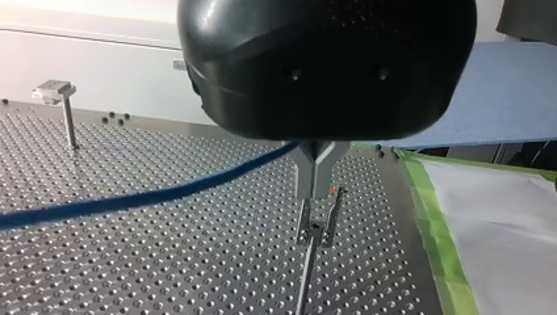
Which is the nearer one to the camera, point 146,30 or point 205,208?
point 205,208

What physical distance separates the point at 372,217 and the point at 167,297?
30.4 centimetres

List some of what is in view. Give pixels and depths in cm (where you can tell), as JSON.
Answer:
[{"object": "orange-marked clip", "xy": [317, 227], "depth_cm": 33.8}, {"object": "cable", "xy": [163, 193]}]

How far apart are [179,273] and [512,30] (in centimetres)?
123.9

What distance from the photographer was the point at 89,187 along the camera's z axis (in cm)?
56.6

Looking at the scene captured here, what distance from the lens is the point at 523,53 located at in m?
1.058

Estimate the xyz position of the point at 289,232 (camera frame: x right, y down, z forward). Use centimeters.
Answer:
(0.9, 8.3, 52.2)

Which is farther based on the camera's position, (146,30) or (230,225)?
(146,30)

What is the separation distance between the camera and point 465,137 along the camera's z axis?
79.5 cm

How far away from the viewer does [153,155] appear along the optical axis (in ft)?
2.179

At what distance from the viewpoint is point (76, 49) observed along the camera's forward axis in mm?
1186

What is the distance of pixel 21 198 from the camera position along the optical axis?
52.4 centimetres

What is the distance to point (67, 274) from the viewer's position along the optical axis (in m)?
0.420

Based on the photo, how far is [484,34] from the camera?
1278 millimetres

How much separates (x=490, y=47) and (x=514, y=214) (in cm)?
63.5

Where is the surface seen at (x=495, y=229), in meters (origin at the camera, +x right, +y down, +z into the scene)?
(0.316, 0.088, 0.595)

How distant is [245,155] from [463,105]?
508mm
